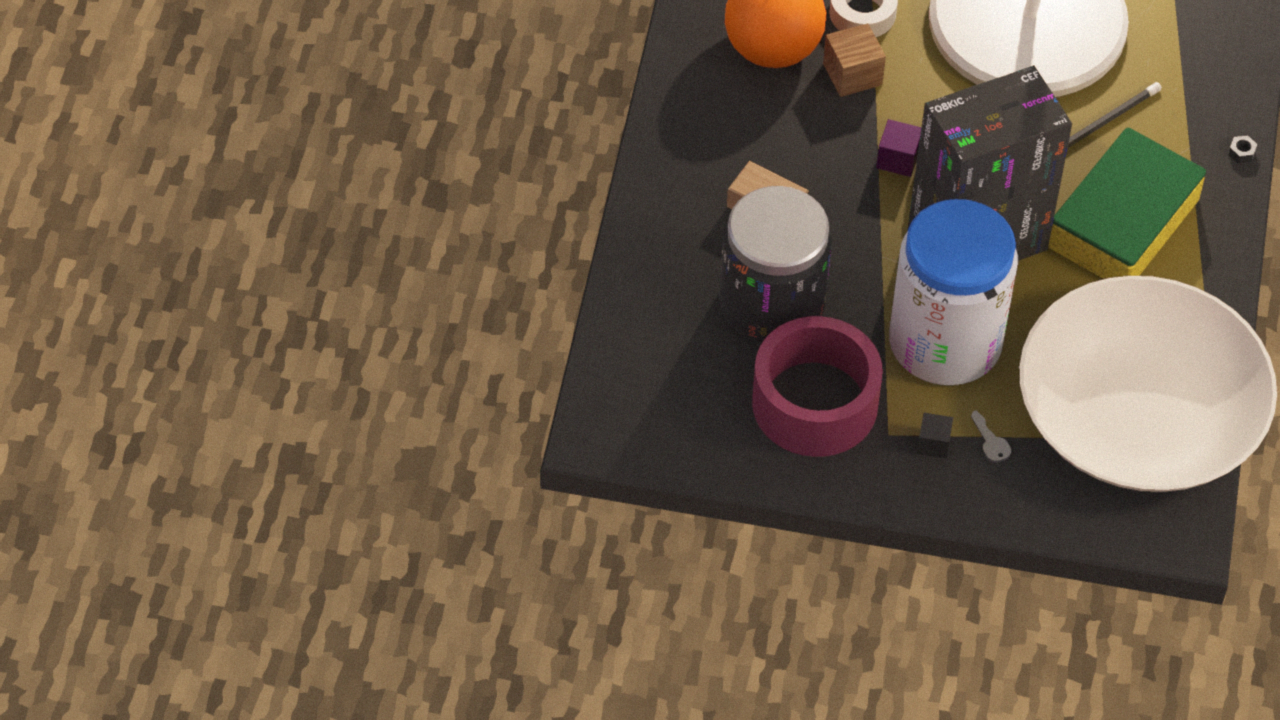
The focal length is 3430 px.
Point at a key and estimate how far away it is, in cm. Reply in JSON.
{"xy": [991, 441], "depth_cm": 260.2}
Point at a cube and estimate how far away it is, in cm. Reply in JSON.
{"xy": [854, 59], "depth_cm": 276.5}
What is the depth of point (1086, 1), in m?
2.828
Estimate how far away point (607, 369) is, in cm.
263.8
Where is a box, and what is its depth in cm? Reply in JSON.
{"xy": [996, 153], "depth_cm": 256.1}
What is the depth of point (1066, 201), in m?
2.687
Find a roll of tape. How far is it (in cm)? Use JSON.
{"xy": [824, 349], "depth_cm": 262.8}
